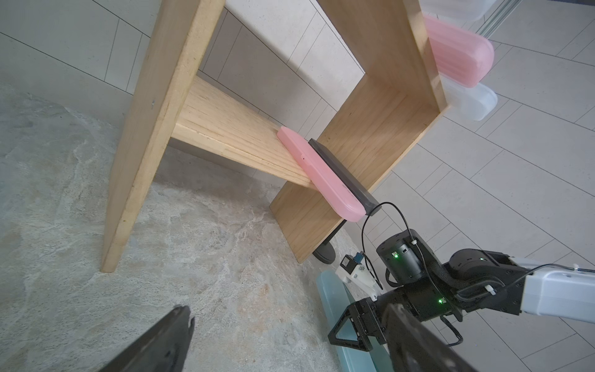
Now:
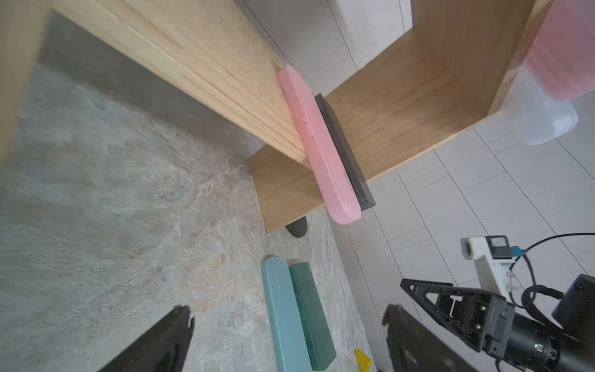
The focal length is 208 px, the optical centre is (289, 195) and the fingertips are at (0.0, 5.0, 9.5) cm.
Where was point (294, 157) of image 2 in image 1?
[301, 183]
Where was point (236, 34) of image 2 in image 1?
[245, 119]
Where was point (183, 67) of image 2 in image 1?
[225, 144]
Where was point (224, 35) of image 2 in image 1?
[238, 122]
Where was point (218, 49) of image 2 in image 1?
[238, 130]
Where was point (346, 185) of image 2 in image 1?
[347, 192]
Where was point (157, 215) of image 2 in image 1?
[210, 260]
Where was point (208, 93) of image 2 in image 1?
[239, 154]
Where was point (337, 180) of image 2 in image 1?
[338, 190]
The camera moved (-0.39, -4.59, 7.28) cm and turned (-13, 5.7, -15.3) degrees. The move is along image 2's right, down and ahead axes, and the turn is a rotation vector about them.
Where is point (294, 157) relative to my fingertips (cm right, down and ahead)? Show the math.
Match in image 1: (301, 183)
Lens distortion: small
Corrected for the turn = (301, 183) rotated by (13, -5.7, 15.3) degrees = (290, 136)
Disparity in y = 136 - 157 = -21 px
Pixels from centre = 136 - 195 = -59 px
Depth = (focal length · move down - pixels from centre · move ahead) / disparity = (208 · (-4.59) - (-59) · 7.28) / (-21) = (-954.72 - (-429.52)) / (-21) = -525.2 / (-21) = 25.0 cm
Right of the camera ≈ 0.6 cm
Down from the camera ≈ -4.3 cm
Offset = (right, down, depth) - fingertips = (0.6, -4.3, 25.0) - (0.0, 5.0, 9.5) = (0.6, -9.3, 15.5) cm
Would the fingertips close on that exact spot? no
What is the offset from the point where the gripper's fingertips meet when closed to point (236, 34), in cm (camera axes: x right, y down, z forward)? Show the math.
Match in image 1: (245, 119)
Lens distortion: small, but non-square pixels can throw off triangulation
Depth ≈ 22.5 cm
Right of the camera ≈ -5.7 cm
Down from the camera ≈ -16.3 cm
Offset = (right, down, depth) - fingertips = (-5.7, -16.3, 22.5) - (0.0, 5.0, 9.5) = (-5.7, -21.3, 13.0) cm
Would the fingertips close on that exact spot? no
